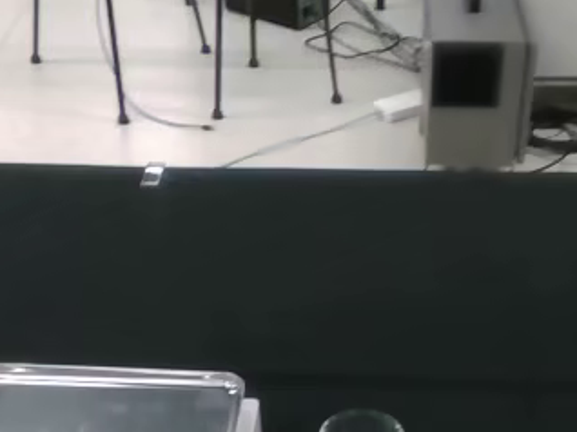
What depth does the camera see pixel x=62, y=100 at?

2.93 metres

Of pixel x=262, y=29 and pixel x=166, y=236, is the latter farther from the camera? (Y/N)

N

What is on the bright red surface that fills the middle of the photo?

The surface is black, not red.

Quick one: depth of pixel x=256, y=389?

0.84 metres

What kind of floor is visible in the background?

It is a pale, smooth floor with some cables lying on it.

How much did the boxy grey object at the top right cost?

The photo can't tell us what it cost.

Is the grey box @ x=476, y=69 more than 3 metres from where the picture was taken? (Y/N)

N

